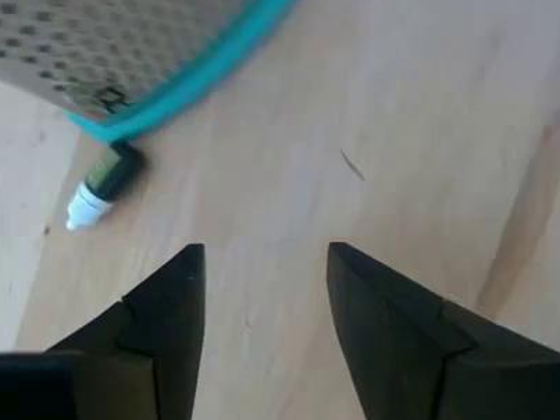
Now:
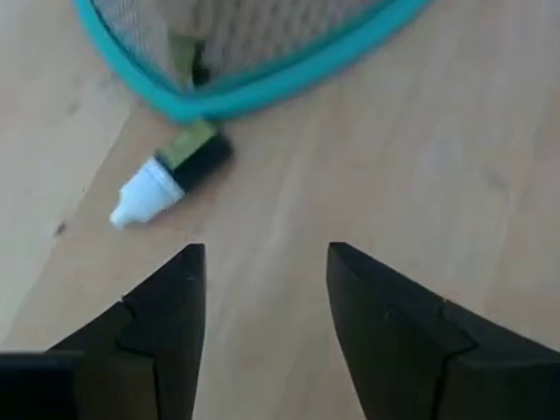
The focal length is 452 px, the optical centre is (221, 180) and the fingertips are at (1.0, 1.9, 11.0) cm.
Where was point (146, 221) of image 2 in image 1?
[92, 224]
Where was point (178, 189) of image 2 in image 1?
[104, 203]
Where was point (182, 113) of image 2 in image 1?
[108, 135]
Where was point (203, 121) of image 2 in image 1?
[118, 143]
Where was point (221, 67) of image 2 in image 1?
[126, 96]
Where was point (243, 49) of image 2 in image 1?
[139, 78]
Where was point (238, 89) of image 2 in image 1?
[145, 109]
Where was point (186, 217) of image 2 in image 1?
[121, 218]
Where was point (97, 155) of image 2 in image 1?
[62, 171]
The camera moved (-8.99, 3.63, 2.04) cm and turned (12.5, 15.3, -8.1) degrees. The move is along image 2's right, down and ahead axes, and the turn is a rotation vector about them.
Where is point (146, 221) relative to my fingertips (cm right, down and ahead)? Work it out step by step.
In image 1: (92, 224)
Lens distortion: small
Corrected for the turn = (92, 224) rotated by (-12.5, -15.3, 8.1) degrees = (-77, 308)
Shift in x = -77 - 146 = -223 px
Pixels from centre = -77 - 221 = -298 px
Depth = (focal length * move right - pixels from centre * move ahead) / shift = (452 * (-8.99) - (-298) * 2.04) / (-223) = (-4063.48 - (-607.92)) / (-223) = -3455.56 / (-223) = 15.5 cm
Right of the camera = (x - centre x) * depth / focal length = (146 - 221) * 15.5 / 452 = -2.6 cm
Down from the camera = (y - centre y) * depth / focal length = (221 - 180) * 15.5 / 452 = 1.4 cm
From the fingertips = (right, down, depth) - fingertips = (-2.6, 1.4, 15.5) - (1.0, 1.9, 11.0) = (-3.6, -0.5, 4.5) cm
Is that point where the fingertips would close? no
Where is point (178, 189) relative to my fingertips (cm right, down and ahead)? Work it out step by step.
In image 1: (104, 203)
Lens distortion: small
Corrected for the turn = (104, 203) rotated by (-12.5, -15.3, 8.1) degrees = (-55, 285)
Shift in x = -55 - 178 = -233 px
Pixels from centre = -55 - 221 = -276 px
Depth = (focal length * move right - pixels from centre * move ahead) / shift = (452 * (-8.99) - (-276) * 2.04) / (-233) = (-4063.48 - (-563.04)) / (-233) = -3500.44 / (-233) = 15.0 cm
Right of the camera = (x - centre x) * depth / focal length = (178 - 221) * 15.0 / 452 = -1.4 cm
Down from the camera = (y - centre y) * depth / focal length = (189 - 180) * 15.0 / 452 = 0.3 cm
From the fingertips = (right, down, depth) - fingertips = (-1.4, 0.3, 15.0) - (1.0, 1.9, 11.0) = (-2.4, -1.6, 4.0) cm
Is that point where the fingertips would close? no
